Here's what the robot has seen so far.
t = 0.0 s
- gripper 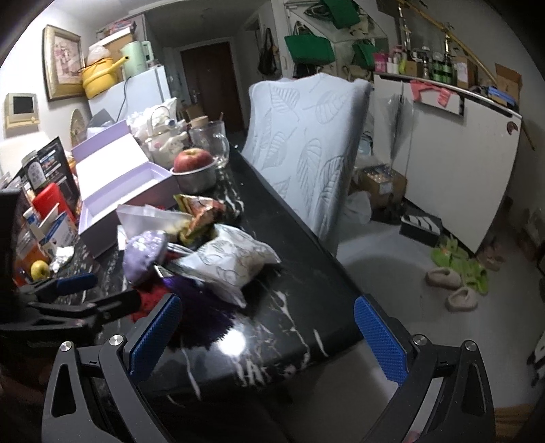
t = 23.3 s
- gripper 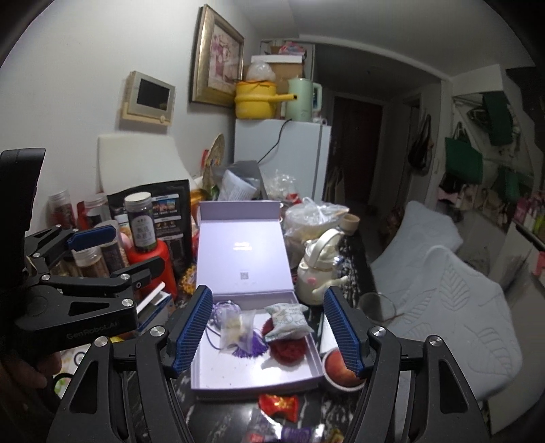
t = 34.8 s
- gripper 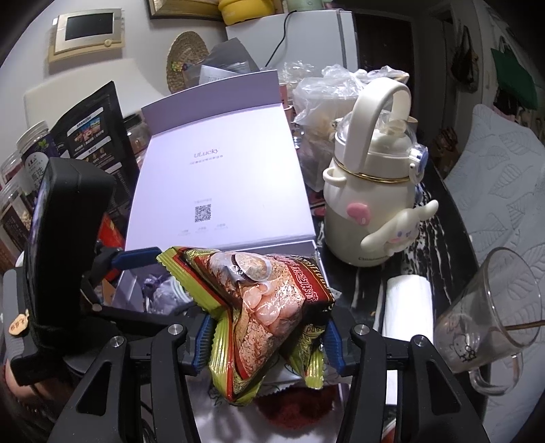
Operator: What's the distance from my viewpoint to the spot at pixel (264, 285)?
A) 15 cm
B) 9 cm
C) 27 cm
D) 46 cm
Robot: B
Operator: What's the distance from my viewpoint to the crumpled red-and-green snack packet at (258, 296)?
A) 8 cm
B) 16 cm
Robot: A
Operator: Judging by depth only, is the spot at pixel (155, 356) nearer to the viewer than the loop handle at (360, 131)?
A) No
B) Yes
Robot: B
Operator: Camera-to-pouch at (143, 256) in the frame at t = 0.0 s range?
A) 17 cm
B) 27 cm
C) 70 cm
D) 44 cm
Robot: A
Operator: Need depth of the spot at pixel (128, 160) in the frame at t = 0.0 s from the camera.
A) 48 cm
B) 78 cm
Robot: A
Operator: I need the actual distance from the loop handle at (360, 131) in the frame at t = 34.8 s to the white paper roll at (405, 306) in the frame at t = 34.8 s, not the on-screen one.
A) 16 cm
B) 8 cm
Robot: A
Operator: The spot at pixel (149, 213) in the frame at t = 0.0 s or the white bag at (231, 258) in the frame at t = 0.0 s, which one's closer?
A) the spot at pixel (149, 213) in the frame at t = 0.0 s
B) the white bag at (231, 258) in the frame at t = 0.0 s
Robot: B
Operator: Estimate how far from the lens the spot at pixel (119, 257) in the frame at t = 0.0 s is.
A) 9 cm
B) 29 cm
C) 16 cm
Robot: B
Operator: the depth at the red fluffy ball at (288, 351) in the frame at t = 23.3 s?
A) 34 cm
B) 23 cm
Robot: A
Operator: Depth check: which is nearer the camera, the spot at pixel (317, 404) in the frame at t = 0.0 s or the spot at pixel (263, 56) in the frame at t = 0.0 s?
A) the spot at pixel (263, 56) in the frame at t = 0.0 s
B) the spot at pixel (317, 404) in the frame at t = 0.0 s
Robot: B
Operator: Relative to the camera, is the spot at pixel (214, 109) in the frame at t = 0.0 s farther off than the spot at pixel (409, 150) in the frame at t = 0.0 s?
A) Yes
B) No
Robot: A
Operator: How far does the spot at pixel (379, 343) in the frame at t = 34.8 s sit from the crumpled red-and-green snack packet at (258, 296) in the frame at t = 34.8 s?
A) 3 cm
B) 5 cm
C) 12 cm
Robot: B
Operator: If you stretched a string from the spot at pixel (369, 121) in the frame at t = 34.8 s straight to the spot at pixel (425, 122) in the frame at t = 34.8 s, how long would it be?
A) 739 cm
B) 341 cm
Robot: B
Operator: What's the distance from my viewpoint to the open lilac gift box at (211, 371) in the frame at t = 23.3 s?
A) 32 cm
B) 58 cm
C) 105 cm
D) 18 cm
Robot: A
